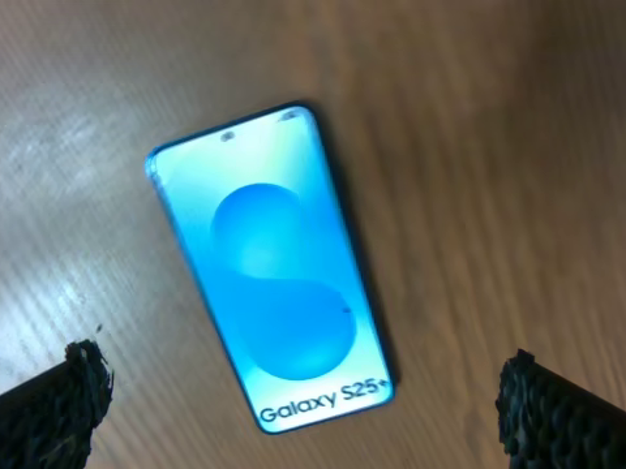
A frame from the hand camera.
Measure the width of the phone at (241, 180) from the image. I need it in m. about 0.073 m
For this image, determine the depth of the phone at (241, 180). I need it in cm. about 18.6 cm
